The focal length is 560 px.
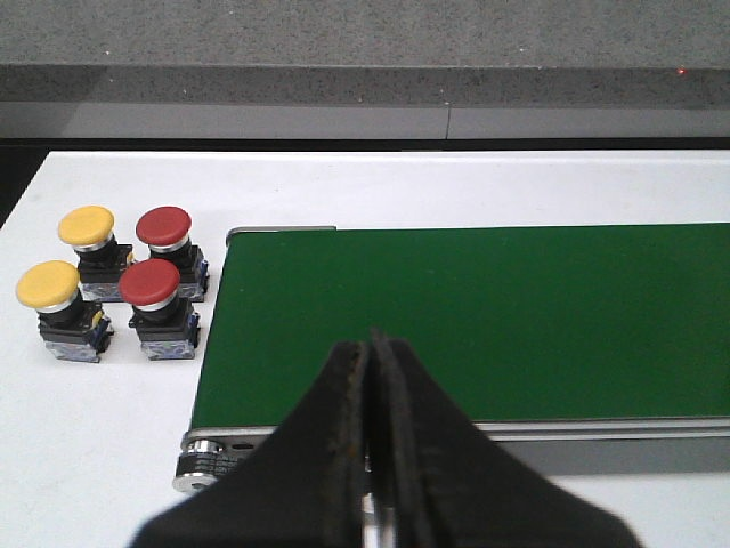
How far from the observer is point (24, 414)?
377mm

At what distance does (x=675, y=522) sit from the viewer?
330 mm

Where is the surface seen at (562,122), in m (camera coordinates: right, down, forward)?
(0.198, -0.126, 0.564)

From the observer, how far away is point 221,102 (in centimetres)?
54.5

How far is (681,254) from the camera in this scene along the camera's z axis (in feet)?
1.265

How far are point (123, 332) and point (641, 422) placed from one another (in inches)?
13.91

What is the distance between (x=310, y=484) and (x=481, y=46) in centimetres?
53.3

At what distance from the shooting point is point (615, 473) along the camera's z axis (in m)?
0.351

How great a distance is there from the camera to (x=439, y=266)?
381 mm

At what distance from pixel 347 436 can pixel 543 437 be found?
265 mm

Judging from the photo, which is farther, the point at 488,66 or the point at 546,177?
the point at 546,177

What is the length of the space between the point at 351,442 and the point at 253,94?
504mm

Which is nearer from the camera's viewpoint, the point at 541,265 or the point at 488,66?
the point at 541,265

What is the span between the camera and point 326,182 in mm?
548

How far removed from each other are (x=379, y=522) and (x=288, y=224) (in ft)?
1.416

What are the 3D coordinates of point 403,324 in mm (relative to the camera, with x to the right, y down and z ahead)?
(23, 47, 348)

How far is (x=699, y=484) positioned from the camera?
345 mm

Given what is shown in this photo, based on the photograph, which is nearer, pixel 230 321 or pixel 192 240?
pixel 230 321

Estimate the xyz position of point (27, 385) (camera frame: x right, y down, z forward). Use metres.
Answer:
(-0.236, 0.095, 0.393)

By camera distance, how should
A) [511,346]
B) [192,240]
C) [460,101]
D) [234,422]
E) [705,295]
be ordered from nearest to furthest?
1. [234,422]
2. [511,346]
3. [705,295]
4. [192,240]
5. [460,101]

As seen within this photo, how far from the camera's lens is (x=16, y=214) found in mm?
516

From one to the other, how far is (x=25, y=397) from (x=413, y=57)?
0.416m

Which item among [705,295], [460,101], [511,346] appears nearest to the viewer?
[511,346]
